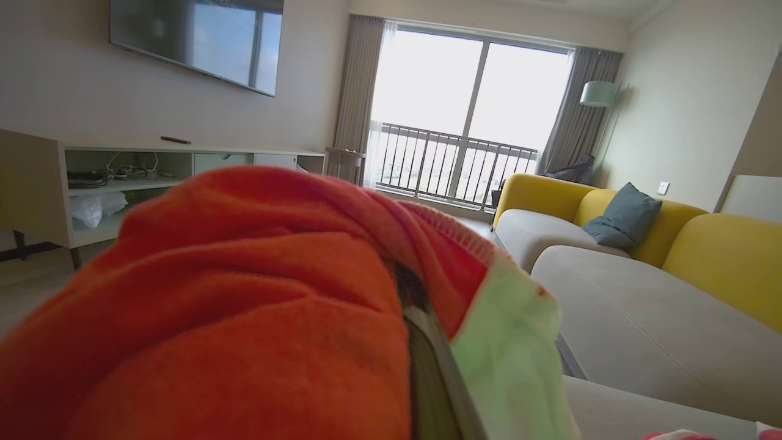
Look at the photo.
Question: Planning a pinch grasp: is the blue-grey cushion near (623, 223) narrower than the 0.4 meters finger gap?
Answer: yep

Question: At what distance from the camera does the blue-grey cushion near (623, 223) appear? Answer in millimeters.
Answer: approximately 1546 millimeters

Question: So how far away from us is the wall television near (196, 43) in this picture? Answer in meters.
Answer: approximately 1.592 meters

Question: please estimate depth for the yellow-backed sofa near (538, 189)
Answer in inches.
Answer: approximately 98.5 inches

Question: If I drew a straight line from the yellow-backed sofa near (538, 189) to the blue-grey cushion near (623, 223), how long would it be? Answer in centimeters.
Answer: approximately 99.2 centimeters

